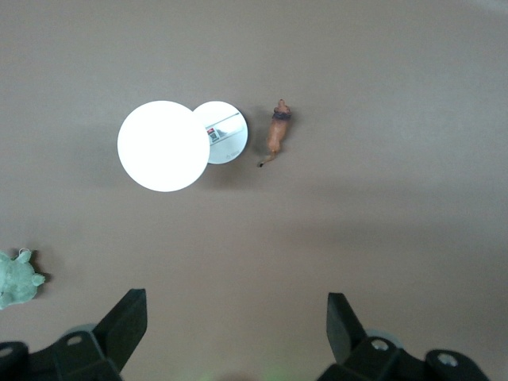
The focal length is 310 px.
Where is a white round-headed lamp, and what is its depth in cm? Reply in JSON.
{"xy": [163, 139], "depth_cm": 39.9}
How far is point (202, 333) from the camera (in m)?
0.684
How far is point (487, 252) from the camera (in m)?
0.660
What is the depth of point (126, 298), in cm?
13.8
